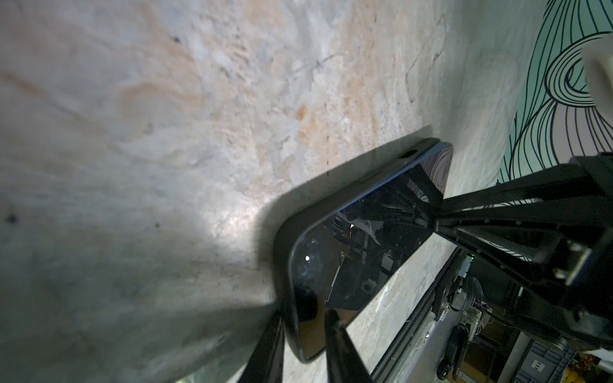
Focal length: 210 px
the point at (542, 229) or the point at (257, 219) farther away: the point at (542, 229)
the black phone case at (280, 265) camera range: 0.077 metres
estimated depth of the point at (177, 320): 0.065 metres
